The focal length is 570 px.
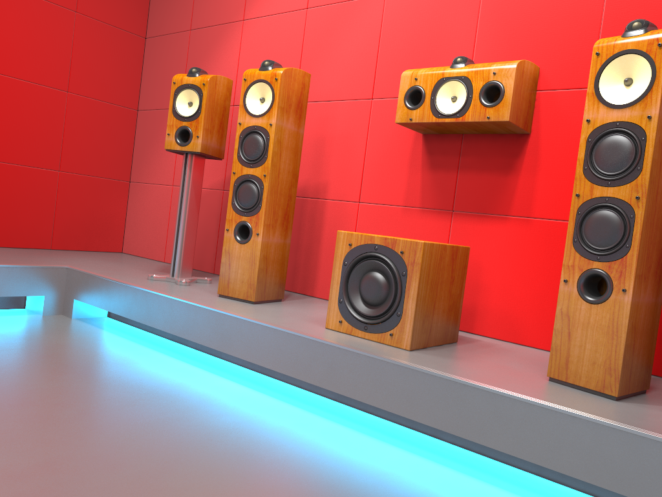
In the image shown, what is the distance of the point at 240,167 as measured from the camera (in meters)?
2.49

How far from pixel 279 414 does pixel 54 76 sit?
2.79 meters

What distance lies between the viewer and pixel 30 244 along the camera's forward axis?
140 inches

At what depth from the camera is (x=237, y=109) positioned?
3353 millimetres

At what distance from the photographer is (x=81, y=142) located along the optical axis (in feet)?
12.2

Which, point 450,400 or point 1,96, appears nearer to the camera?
point 450,400

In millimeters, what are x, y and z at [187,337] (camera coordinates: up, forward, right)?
(-356, 2296, -573)

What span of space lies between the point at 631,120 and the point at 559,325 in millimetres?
603

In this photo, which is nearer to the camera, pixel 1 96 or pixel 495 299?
pixel 495 299

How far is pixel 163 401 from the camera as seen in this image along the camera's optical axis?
183cm

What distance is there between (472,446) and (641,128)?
40.4 inches

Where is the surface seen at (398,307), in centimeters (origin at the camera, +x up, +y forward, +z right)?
(-20, 190, 22)

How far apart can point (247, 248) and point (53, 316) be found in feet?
3.83

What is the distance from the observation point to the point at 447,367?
1.70 metres

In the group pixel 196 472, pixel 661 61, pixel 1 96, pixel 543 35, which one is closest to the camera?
pixel 196 472

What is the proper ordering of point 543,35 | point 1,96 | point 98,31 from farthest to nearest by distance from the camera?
1. point 98,31
2. point 1,96
3. point 543,35

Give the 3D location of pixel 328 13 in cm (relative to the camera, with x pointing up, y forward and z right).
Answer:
(121, 295, -1)

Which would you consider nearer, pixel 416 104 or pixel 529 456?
pixel 529 456

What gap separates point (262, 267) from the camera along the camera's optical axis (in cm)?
246

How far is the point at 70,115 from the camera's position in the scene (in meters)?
3.64

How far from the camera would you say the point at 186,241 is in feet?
9.36

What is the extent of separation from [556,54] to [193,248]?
1881 millimetres

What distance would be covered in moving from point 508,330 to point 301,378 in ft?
2.94
